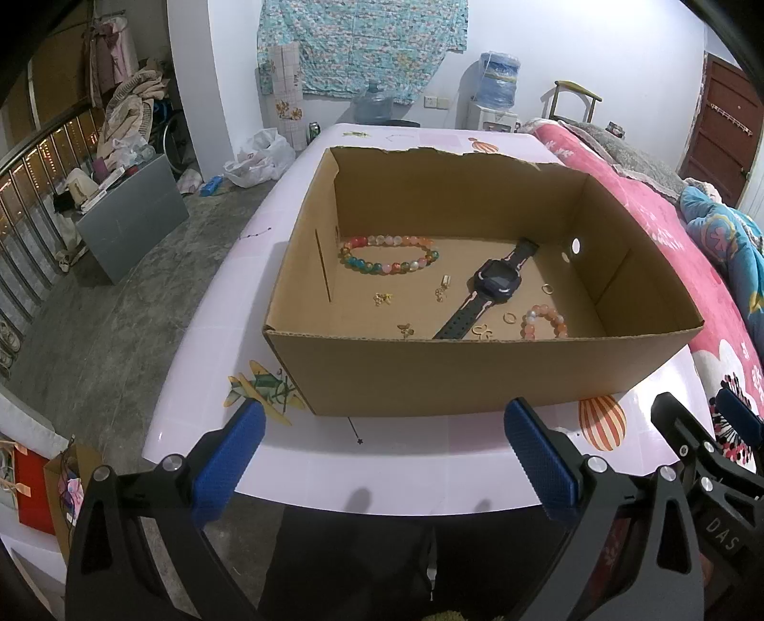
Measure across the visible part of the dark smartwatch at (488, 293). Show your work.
Actual size ≈ 3.3 cm
Edges: (473, 282), (501, 303)
Size in the image = √((501 - 473)² + (303 - 282)²) = 35 px
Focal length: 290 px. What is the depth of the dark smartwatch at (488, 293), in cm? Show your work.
Depth = focal length × actual size / size in the image = 290 × 3.3 / 35 = 27.3 cm
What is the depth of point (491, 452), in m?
0.189
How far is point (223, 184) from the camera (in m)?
1.428
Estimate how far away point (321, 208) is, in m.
0.215
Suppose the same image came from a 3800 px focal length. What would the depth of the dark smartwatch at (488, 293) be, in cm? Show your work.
Depth = focal length × actual size / size in the image = 3800 × 3.3 / 35 = 358.3 cm
